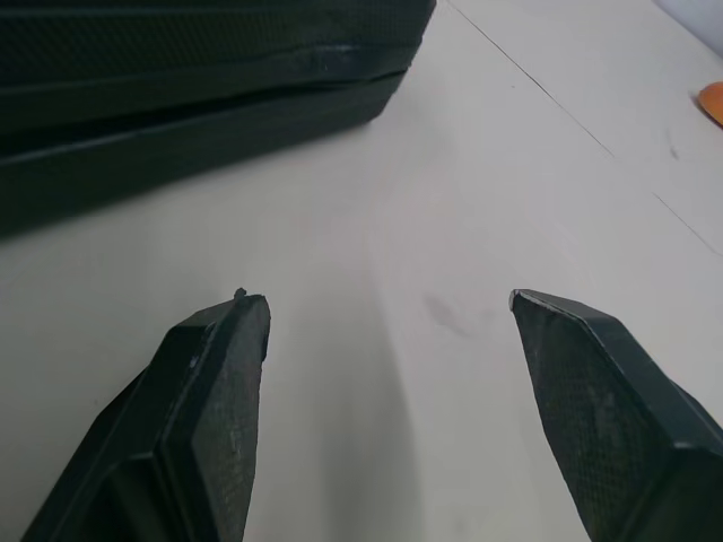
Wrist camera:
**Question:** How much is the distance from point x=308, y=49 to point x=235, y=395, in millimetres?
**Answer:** 99mm.

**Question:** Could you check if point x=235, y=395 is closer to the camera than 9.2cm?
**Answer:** Yes.

